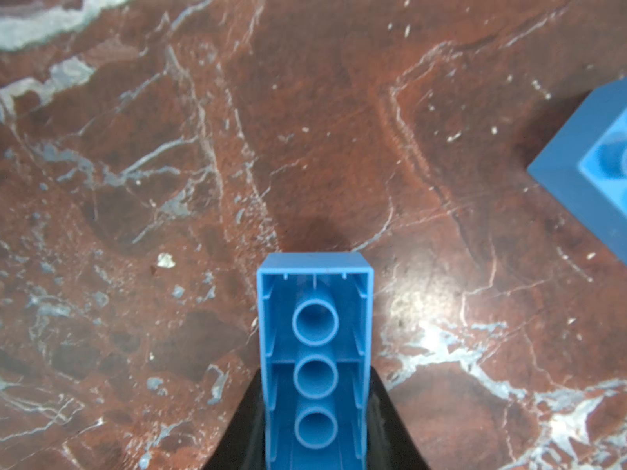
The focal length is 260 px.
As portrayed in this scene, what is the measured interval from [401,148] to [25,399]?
0.173 metres

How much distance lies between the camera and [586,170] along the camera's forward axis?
0.231 feet

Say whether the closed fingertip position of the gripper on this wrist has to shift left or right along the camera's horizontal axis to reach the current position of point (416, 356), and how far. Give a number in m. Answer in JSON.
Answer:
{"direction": "right", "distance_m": 0.039}

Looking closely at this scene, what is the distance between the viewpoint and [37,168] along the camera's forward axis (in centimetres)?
9.4

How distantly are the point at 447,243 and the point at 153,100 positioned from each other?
0.365ft

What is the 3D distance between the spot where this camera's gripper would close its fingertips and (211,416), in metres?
0.047

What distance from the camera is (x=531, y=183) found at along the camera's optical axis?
3.52 inches

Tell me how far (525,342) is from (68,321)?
174 millimetres

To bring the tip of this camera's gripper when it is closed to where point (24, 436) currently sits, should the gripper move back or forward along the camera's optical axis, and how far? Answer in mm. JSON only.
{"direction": "forward", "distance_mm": 17}

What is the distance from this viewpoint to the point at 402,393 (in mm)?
103

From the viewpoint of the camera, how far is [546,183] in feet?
0.284

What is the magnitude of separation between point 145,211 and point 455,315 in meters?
0.119

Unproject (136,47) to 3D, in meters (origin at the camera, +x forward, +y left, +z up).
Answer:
(0.087, 0.058, 0.057)

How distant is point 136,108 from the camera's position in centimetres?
9.0

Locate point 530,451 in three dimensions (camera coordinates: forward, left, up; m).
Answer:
(0.106, -0.088, -0.082)

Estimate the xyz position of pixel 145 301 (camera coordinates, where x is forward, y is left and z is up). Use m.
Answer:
(0.100, 0.063, -0.023)

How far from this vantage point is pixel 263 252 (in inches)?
3.78

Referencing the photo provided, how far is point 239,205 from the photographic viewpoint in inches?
3.69

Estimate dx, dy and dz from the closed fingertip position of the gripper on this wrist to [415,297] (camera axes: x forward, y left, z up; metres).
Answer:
(0.003, -0.037, 0.029)

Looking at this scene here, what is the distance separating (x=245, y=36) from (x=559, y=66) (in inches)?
3.98

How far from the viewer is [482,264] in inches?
3.72
